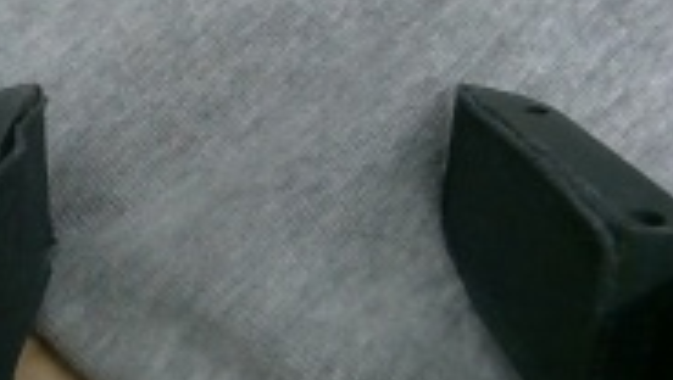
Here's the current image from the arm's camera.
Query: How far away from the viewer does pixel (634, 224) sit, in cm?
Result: approx. 7.2 cm
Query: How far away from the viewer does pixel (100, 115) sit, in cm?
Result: approx. 9.2 cm
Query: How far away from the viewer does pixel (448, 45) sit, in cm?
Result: approx. 10.3 cm
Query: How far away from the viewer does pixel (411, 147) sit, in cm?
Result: approx. 9.9 cm
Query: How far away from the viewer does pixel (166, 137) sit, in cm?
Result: approx. 9.3 cm
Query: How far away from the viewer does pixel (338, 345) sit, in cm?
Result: approx. 8.9 cm
